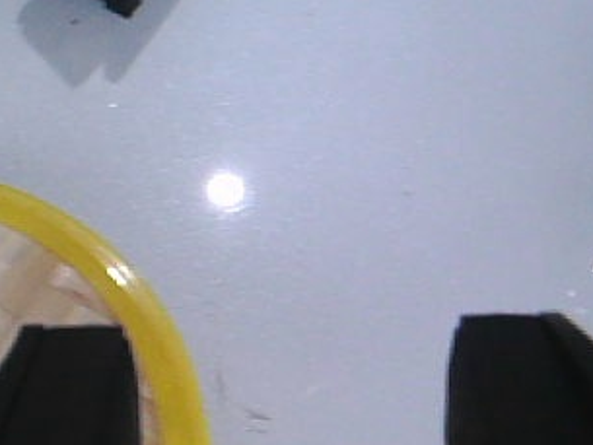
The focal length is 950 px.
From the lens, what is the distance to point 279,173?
1.604 feet

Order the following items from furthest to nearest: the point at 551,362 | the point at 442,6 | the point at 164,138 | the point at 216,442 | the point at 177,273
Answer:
the point at 442,6, the point at 164,138, the point at 177,273, the point at 216,442, the point at 551,362

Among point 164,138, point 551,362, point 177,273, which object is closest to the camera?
point 551,362

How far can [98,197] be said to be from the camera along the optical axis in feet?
1.554

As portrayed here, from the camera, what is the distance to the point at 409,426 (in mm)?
442

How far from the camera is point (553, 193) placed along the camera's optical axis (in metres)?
0.501

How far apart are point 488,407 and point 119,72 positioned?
43.4 centimetres

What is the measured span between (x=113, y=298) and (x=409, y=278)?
18.8cm

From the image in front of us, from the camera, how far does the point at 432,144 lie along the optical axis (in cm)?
50.6

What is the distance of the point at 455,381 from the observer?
0.109m

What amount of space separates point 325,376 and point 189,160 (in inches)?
5.05

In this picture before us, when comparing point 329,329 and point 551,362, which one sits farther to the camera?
point 329,329

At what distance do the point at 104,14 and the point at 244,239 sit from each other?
155mm

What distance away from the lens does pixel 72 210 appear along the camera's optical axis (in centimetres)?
46.9

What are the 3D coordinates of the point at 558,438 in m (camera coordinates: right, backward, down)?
(0.025, -0.094, 0.020)

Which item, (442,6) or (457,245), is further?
(442,6)

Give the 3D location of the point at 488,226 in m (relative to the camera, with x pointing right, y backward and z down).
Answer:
(0.097, -0.489, 0.002)

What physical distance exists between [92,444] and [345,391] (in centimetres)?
36.2

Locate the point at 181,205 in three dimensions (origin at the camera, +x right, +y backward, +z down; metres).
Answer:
(-0.057, -0.476, -0.009)

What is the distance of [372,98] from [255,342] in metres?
0.151

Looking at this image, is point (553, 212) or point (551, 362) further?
point (553, 212)

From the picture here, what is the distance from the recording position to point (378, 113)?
0.510 metres

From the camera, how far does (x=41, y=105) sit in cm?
49.2
